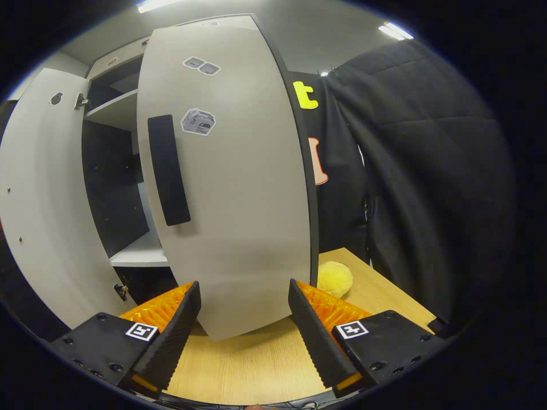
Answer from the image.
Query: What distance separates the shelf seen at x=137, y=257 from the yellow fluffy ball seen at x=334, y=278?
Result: roughly 552 mm
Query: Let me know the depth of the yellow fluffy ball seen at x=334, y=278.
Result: roughly 499 mm
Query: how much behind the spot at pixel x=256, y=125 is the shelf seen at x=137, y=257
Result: roughly 65 mm
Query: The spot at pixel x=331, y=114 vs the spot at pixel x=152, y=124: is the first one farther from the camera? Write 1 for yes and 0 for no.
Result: 1
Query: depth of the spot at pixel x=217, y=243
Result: roughly 255 mm
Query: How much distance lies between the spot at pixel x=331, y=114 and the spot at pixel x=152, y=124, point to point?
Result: roughly 1129 mm
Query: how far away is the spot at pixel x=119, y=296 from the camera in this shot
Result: roughly 283 mm
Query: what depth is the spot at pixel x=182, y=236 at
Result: roughly 230 mm
